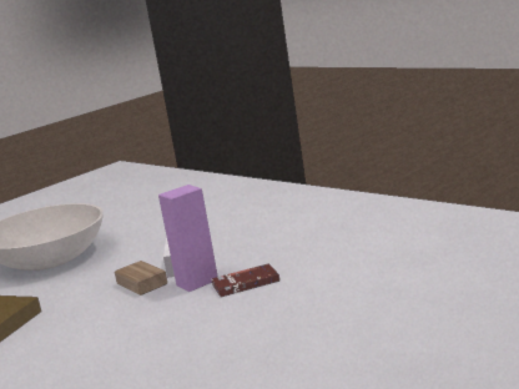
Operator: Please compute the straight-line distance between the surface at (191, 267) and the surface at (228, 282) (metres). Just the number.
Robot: 0.037
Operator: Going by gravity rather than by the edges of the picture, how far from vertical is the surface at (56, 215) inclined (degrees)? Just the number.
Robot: 25
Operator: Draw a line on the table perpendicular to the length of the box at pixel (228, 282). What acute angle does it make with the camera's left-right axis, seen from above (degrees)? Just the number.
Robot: 76
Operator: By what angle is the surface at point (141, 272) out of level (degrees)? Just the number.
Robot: 2
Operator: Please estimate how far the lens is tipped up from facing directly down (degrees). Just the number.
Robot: 73
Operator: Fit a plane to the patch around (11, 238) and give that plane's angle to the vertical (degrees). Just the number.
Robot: 38
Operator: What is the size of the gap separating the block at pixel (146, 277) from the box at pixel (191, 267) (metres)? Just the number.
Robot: 0.011
